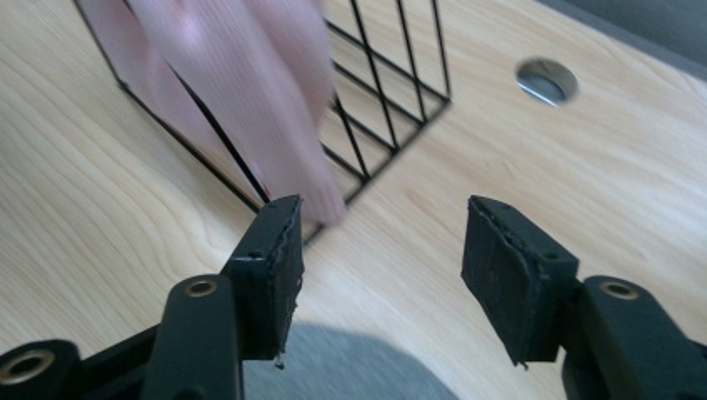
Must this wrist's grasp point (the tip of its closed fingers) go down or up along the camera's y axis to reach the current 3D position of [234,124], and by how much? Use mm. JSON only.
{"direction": "up", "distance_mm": 39}

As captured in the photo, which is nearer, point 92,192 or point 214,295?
point 214,295

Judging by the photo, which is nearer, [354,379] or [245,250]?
[245,250]

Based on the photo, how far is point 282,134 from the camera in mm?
161

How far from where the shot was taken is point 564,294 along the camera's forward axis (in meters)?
0.07

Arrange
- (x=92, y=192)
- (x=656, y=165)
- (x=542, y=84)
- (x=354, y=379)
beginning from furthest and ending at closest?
(x=542, y=84), (x=656, y=165), (x=92, y=192), (x=354, y=379)

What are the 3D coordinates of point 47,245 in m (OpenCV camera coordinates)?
(-0.181, 0.027, 0.213)

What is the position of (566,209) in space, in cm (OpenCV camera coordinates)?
(14.0, 0.6, 23.6)

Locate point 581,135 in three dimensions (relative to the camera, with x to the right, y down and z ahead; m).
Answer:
(0.167, -0.047, 0.264)

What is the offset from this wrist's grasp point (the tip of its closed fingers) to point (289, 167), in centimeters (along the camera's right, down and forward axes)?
(-3.9, -2.2, 6.2)

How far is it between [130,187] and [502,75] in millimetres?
283

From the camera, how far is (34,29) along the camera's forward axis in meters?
0.29

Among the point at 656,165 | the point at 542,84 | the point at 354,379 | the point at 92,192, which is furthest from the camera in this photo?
the point at 542,84

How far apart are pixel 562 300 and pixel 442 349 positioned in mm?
142

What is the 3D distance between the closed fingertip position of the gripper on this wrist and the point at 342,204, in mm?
110

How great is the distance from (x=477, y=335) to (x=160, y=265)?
185 millimetres

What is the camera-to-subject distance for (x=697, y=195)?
0.804 ft

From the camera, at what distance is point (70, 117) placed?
10.02 inches

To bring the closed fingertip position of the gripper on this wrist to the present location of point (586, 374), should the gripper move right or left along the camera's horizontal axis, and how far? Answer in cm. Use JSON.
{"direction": "right", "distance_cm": 3.1}

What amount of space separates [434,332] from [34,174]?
0.27 metres

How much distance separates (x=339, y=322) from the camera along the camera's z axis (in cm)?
20.0

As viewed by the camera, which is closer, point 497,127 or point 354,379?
point 354,379

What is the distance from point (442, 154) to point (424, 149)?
0.043ft

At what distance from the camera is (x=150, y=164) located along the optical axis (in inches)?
9.45

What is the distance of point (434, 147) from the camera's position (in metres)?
0.25

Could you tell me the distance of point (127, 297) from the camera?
20.2cm

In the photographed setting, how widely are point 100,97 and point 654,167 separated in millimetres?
401
